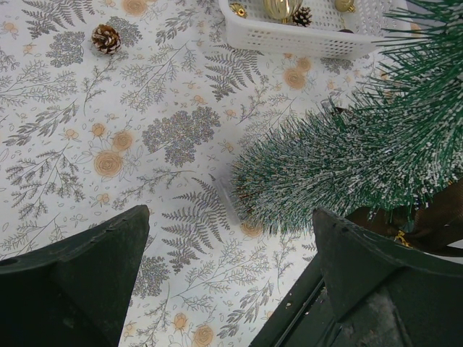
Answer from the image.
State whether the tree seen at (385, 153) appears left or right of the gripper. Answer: right
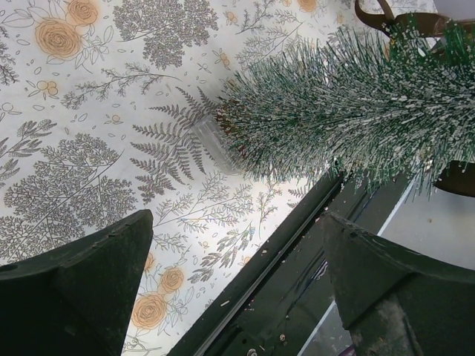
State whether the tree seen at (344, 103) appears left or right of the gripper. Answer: right
